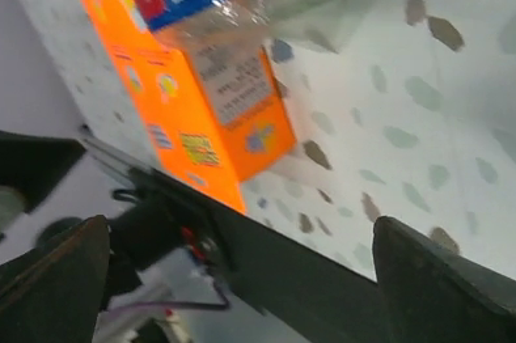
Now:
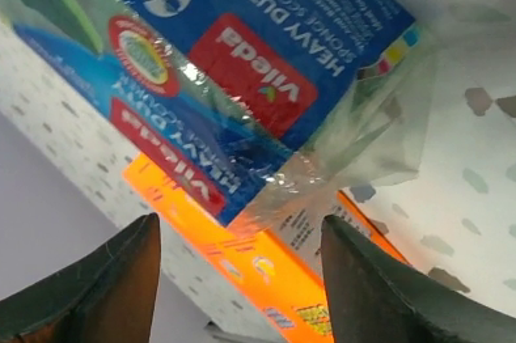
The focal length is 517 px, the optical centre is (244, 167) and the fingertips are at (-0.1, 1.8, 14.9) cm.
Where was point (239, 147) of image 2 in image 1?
out of view
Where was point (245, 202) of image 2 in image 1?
[183, 15]
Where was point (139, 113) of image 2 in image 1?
out of view
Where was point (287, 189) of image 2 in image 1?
[228, 18]
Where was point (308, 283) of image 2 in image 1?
[203, 113]
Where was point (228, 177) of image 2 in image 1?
out of view
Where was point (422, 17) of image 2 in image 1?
out of view
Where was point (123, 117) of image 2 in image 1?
out of view
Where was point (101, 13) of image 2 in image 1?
out of view
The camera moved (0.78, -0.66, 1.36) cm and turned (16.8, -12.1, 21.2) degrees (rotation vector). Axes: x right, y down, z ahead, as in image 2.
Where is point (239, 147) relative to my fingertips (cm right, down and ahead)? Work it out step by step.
Match in image 1: out of view, so can't triangulate
Depth ≈ 13.5 cm
Right of the camera = (x − centre x) × depth ÷ focal length = (239 − 244) × 13.5 ÷ 517 = -0.1 cm
Down from the camera = (y − centre y) × depth ÷ focal length = (147 − 167) × 13.5 ÷ 517 = -0.5 cm
Offset = (right, down, depth) − fingertips = (-0.1, -0.5, 13.5) − (-0.1, 1.8, 14.9) = (0.0, -2.3, -1.4) cm
Between the fingers? no
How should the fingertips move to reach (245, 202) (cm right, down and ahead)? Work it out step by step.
Match in image 1: (183, 15)
Lens distortion: small
Corrected for the turn = (183, 15) rotated by (-16.8, 12.1, -21.2) degrees = (270, 180)
Parallax in x = 270 − 245 = 25 px
Pixels from centre = 270 − 244 = 26 px
Depth = (focal length × move right − pixels from centre × move ahead) ÷ parallax = (517 × 0.78 − 26 × 1.36) ÷ 25 = (403.26 − 35.36) ÷ 25 = 367.9 ÷ 25 = 14.7 cm
Right of the camera = (x − centre x) × depth ÷ focal length = (245 − 244) × 14.7 ÷ 517 = 0.0 cm
Down from the camera = (y − centre y) × depth ÷ focal length = (202 − 167) × 14.7 ÷ 517 = 1.0 cm
Offset = (right, down, depth) − fingertips = (0.0, 1.0, 14.7) − (-0.1, 1.8, 14.9) = (0.1, -0.8, -0.2) cm
Between the fingers? yes
